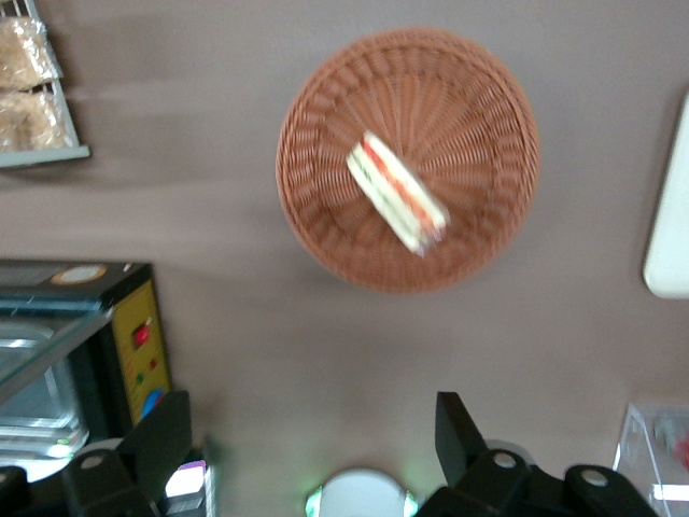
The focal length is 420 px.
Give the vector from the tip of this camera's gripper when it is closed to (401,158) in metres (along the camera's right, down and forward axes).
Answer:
(0.077, -0.179, 0.339)

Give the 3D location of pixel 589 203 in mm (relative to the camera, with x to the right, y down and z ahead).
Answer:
(302, -76, 519)

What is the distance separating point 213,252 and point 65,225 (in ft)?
0.70

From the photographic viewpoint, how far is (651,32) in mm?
454

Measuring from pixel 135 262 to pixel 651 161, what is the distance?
68.0cm

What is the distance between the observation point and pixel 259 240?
0.57 meters

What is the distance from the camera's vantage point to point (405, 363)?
615 millimetres

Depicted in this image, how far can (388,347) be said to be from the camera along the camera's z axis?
0.61 meters

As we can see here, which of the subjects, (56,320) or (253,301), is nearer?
(56,320)

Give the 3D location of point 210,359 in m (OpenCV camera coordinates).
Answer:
(-0.210, 0.145, 0.637)

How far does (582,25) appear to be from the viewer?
1.496 feet

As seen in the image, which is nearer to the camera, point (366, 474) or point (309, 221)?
point (309, 221)

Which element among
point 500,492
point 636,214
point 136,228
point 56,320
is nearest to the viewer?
point 500,492

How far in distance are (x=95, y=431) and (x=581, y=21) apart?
763 millimetres

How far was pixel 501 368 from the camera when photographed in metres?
0.61

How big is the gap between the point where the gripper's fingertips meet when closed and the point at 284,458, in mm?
602

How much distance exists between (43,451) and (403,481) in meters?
0.53

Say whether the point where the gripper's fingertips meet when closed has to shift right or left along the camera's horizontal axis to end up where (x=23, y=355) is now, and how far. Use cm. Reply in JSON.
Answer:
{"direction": "left", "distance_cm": 28.7}

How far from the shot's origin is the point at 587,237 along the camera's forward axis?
53.3 centimetres

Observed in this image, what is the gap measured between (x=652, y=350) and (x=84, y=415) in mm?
771

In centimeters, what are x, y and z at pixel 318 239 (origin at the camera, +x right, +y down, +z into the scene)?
(-3.6, -3.0, 51.6)

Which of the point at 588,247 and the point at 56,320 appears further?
the point at 588,247

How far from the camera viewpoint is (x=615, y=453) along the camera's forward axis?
643mm

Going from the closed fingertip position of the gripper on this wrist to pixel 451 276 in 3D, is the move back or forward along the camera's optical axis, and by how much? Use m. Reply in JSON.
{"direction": "forward", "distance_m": 0.348}

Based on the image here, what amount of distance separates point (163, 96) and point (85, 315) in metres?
0.28

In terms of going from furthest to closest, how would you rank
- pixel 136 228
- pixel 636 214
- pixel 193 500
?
1. pixel 193 500
2. pixel 136 228
3. pixel 636 214

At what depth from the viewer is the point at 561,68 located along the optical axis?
1.546 feet
